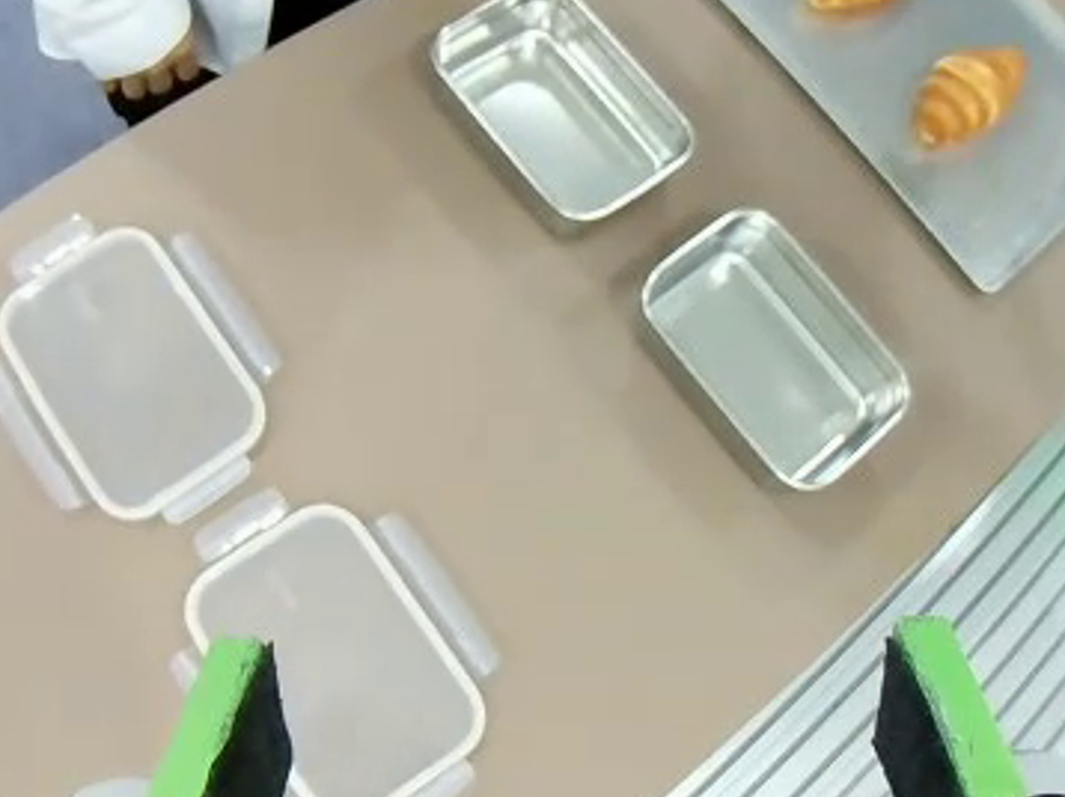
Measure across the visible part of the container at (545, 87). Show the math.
Real size ≈ 18.5 cm
Edges: (478, 7), (638, 196)
Apparent size = √((638 - 478)² + (196 - 7)²) = 248 px
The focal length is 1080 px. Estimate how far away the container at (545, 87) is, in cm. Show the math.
Distance = focal length · real size / apparent size = 1080 · 18.5 / 248 = 80.6 cm
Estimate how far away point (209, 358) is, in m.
0.692
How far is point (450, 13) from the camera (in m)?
0.819
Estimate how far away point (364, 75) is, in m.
0.785
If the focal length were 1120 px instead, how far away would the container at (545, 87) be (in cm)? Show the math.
Distance = focal length · real size / apparent size = 1120 · 18.5 / 248 = 83.5 cm
